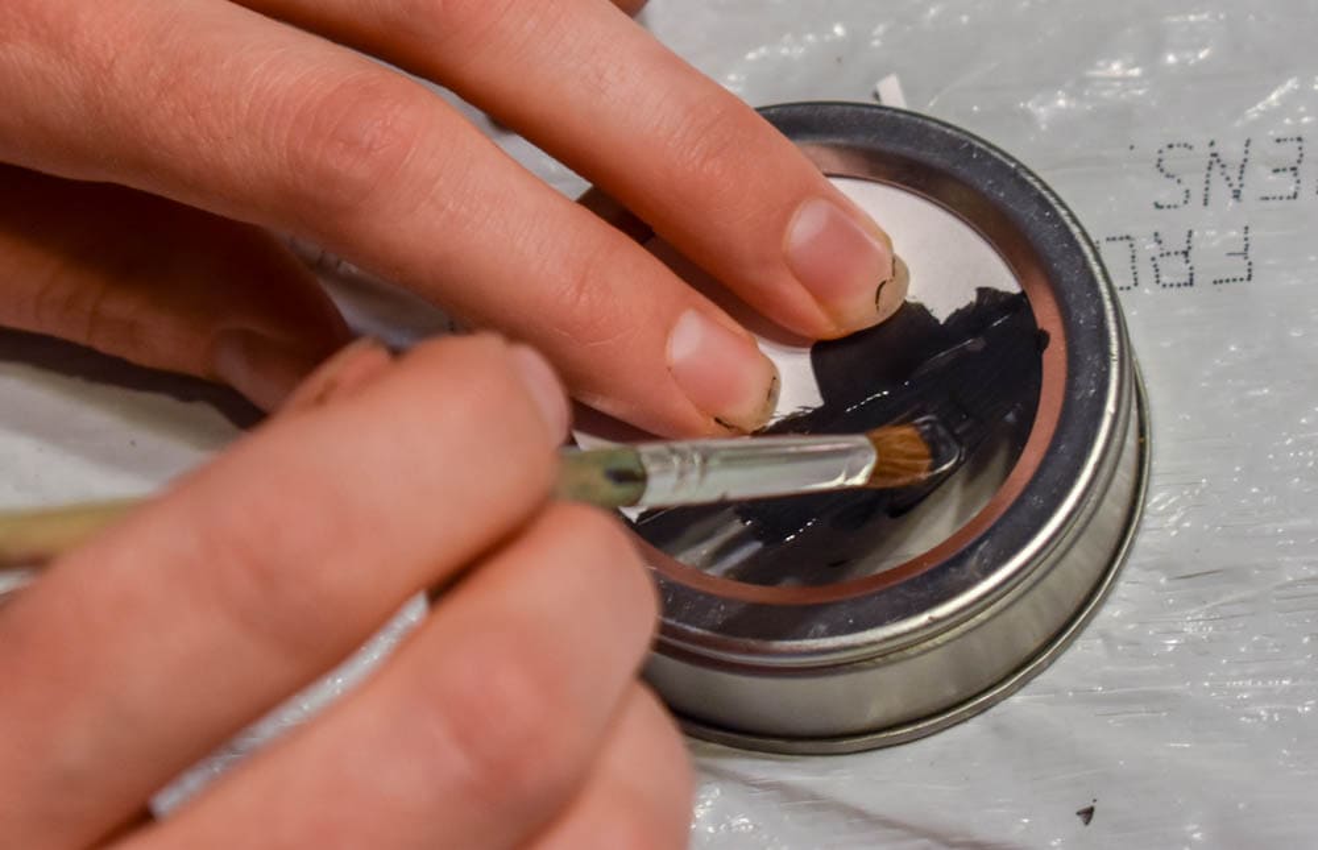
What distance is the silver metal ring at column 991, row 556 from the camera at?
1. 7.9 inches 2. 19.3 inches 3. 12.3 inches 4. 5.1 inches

1. 7.9 inches

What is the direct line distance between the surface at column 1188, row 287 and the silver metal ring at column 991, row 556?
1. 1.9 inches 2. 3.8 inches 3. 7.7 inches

1. 1.9 inches

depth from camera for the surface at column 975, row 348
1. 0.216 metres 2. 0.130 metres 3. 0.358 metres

1. 0.216 metres

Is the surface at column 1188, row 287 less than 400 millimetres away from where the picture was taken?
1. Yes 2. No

1. Yes

